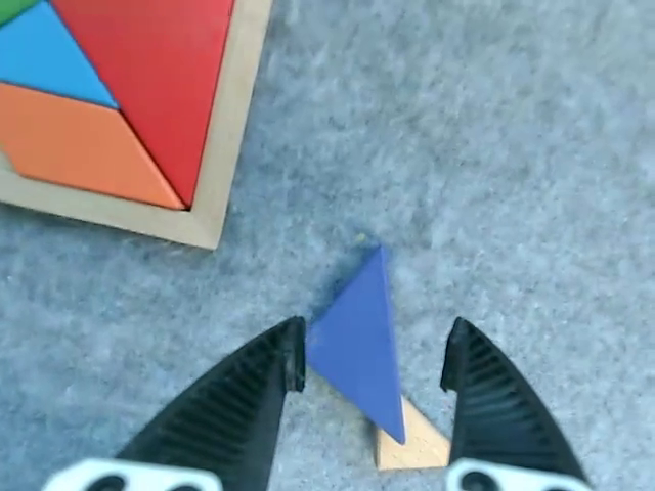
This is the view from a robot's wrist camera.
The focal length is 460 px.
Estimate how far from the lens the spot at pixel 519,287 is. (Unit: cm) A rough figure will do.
17 centimetres
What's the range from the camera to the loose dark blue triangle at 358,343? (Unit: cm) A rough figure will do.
15 centimetres
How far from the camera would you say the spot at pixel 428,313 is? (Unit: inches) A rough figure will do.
6 inches
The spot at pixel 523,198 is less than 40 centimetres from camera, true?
yep
